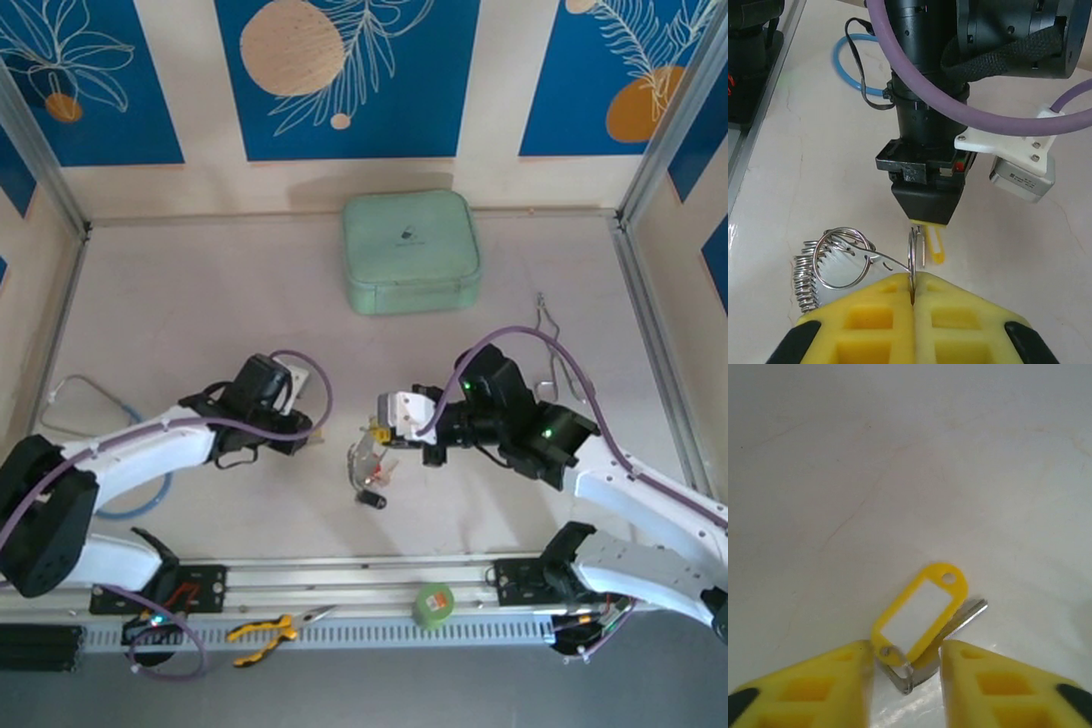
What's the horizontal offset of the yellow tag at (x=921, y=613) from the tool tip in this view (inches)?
0.3 to the right
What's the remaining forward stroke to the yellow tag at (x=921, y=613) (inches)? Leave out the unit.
1.4
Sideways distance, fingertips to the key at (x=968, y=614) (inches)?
1.1 to the right
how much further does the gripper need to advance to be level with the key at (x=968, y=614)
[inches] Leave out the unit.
1.5
